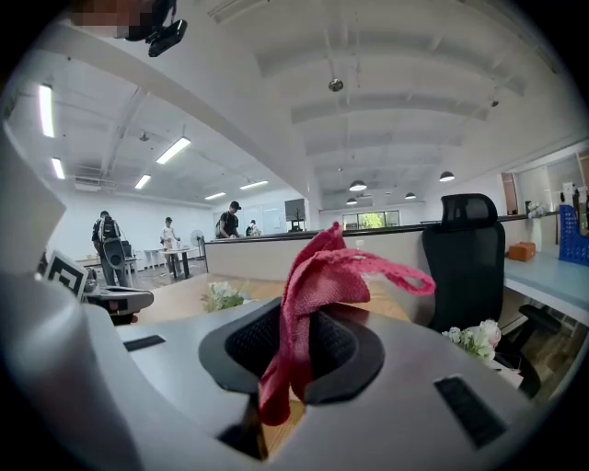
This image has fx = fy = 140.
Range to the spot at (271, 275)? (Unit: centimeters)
80.9
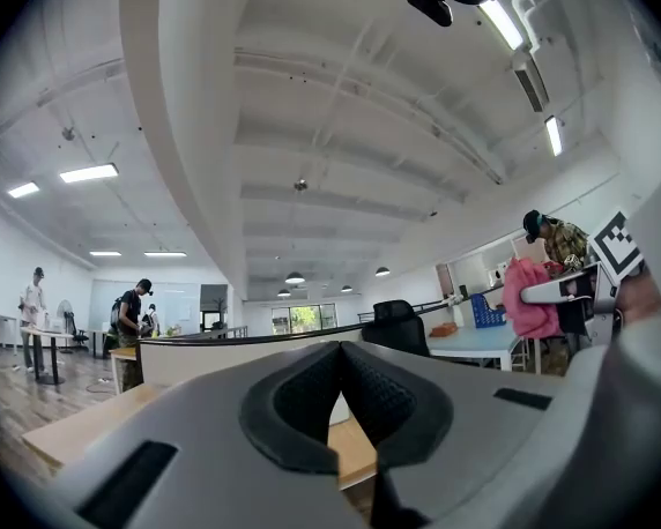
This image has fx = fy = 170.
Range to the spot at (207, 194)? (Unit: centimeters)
155.0
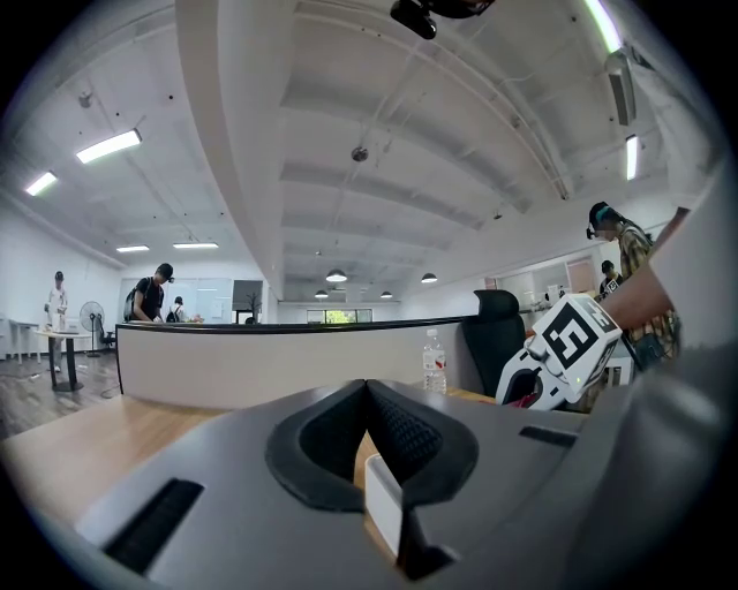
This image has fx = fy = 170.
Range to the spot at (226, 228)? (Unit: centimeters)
316.7
